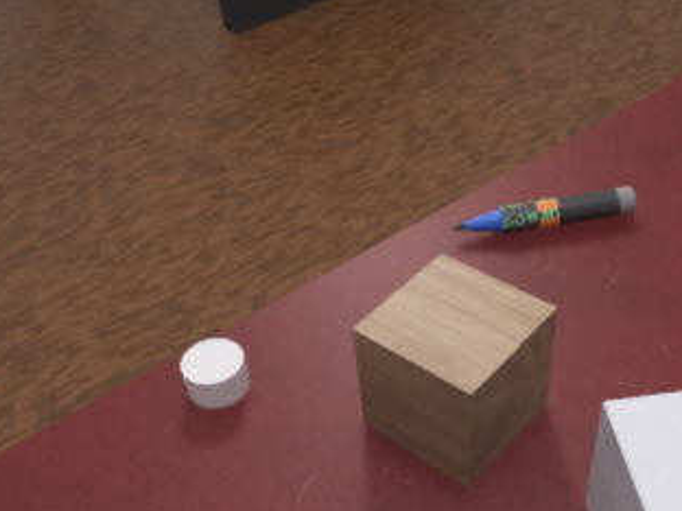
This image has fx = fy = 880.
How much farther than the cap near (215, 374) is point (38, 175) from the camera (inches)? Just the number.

67.7

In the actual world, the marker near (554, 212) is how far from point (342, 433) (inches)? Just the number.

6.1

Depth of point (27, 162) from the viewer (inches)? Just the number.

83.3

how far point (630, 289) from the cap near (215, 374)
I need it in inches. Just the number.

7.3

